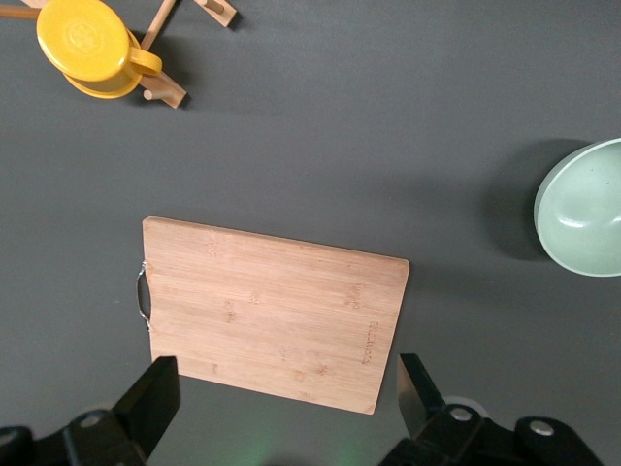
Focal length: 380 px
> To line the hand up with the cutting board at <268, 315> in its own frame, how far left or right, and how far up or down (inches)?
1.9 in to the left and 2.6 in down
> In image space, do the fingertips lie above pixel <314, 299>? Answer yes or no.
No
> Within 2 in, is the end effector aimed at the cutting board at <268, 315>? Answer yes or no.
No
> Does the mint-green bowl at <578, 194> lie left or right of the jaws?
Right
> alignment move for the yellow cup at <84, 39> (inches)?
7.0 in to the left and 8.3 in up
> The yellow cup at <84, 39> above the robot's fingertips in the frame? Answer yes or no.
Yes
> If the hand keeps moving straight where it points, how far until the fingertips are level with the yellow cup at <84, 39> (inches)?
About 6.4 in
